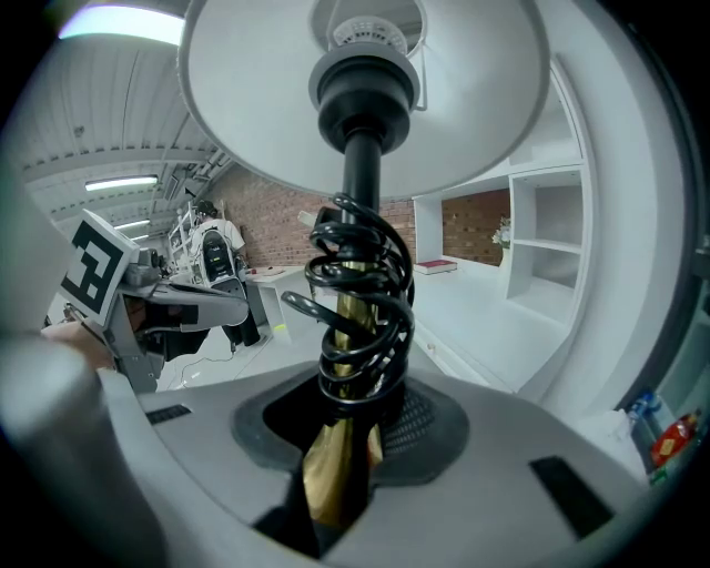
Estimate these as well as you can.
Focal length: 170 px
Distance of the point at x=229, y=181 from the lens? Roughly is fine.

86 inches

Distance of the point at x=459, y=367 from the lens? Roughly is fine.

16 inches

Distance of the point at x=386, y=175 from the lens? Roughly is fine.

5 inches

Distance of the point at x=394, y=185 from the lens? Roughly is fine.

5 inches

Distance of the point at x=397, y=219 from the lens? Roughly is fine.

54 inches

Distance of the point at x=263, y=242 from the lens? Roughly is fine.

86 inches

